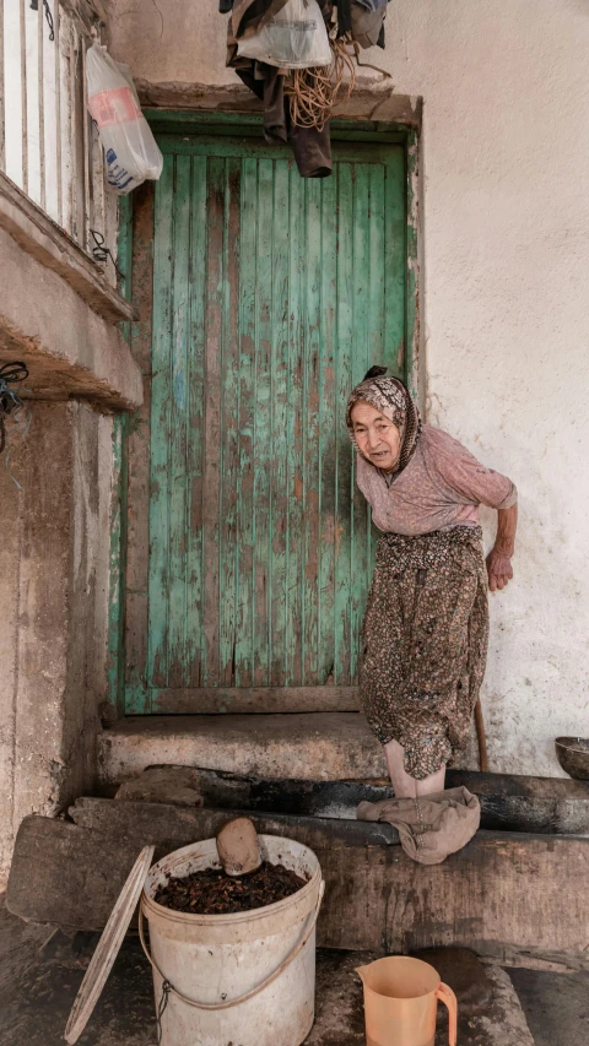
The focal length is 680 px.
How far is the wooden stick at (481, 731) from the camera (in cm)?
298.8
